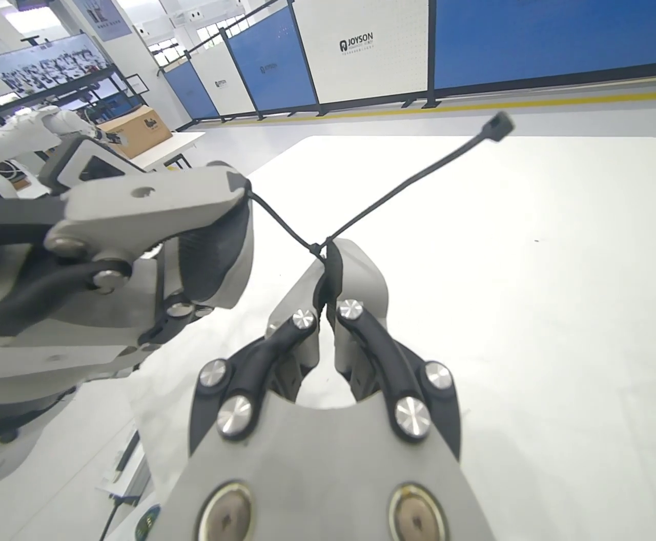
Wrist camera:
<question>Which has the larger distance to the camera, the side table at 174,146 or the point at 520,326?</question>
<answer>The side table at 174,146</answer>
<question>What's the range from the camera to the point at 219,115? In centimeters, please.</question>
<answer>391.2 centimeters</answer>
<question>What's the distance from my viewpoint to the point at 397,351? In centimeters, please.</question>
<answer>7.1 centimeters</answer>
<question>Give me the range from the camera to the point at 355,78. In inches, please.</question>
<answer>95.0 inches</answer>
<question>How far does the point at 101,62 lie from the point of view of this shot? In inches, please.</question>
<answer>117.7 inches</answer>
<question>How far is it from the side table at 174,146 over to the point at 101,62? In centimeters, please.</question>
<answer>341.4 centimeters</answer>
